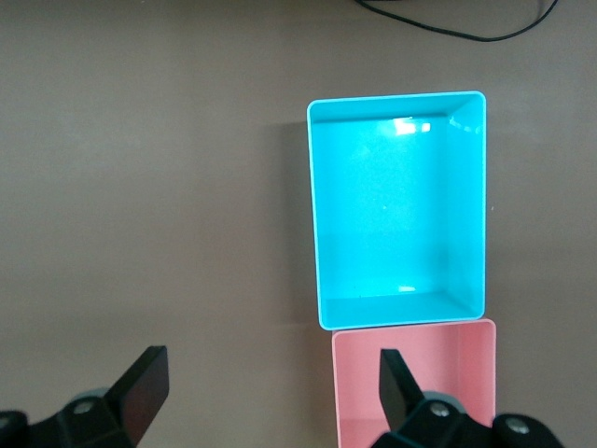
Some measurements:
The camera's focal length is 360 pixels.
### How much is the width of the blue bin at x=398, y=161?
About 9.9 inches across.

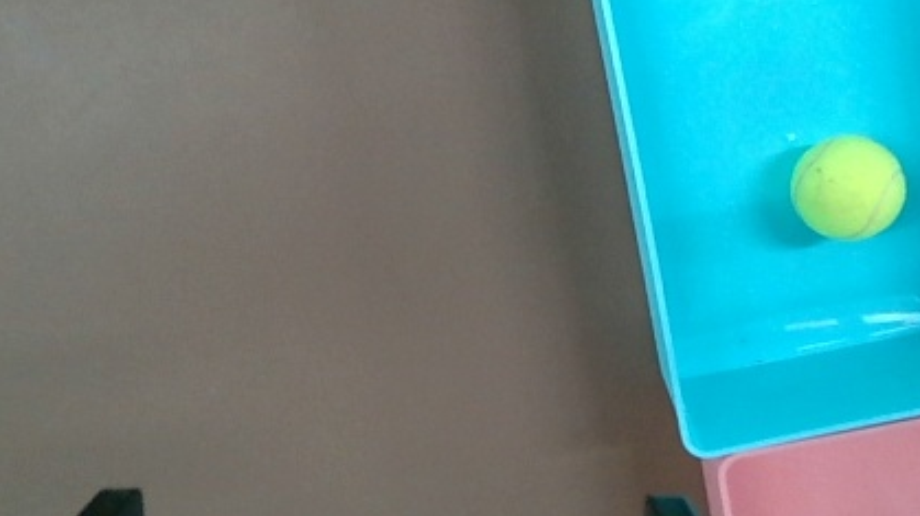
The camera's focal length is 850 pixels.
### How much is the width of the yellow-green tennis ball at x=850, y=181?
About 2.6 inches across.

